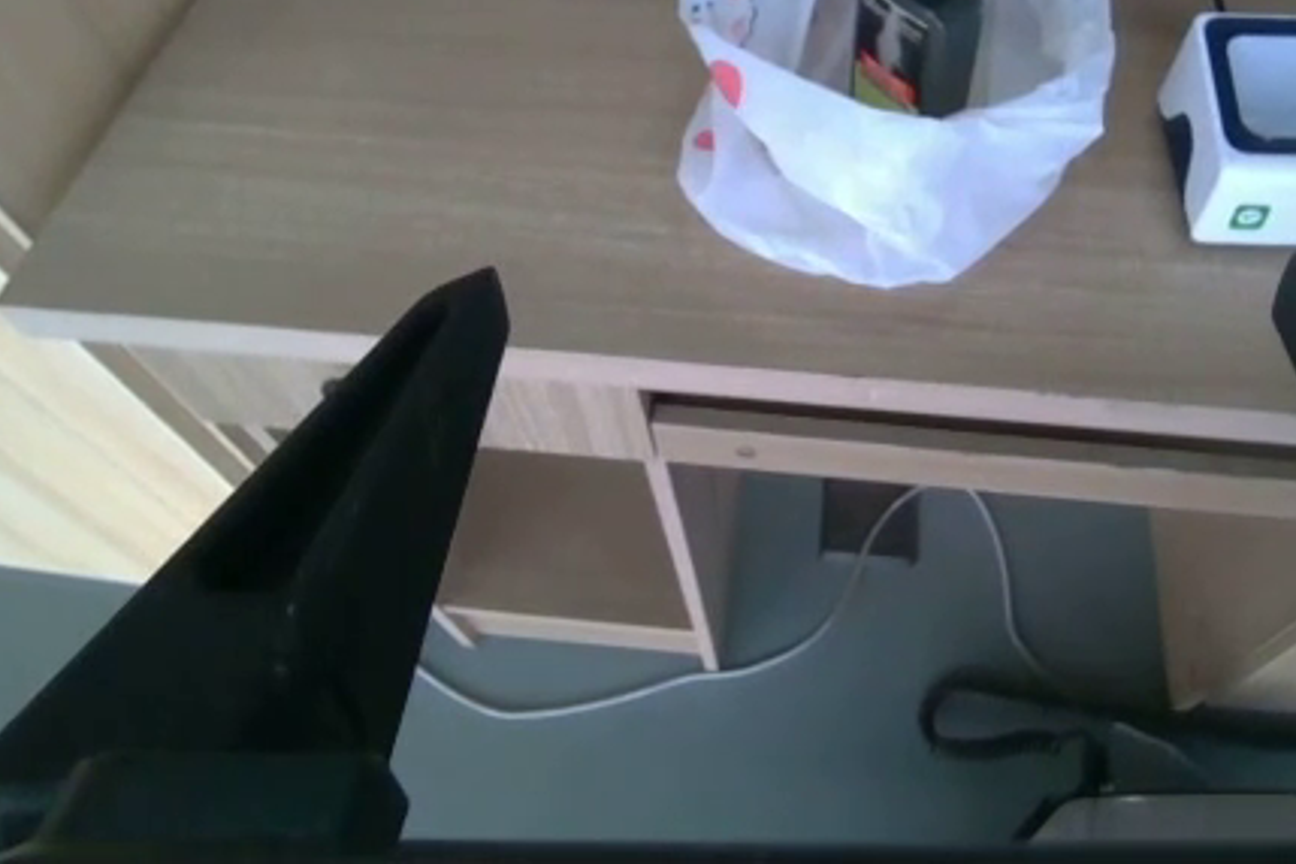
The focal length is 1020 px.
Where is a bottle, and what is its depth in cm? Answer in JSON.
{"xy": [919, 13], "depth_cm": 46.9}
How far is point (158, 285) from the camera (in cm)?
49.3
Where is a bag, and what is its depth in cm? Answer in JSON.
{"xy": [865, 194], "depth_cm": 44.3}
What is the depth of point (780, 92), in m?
0.450
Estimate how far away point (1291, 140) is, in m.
0.475
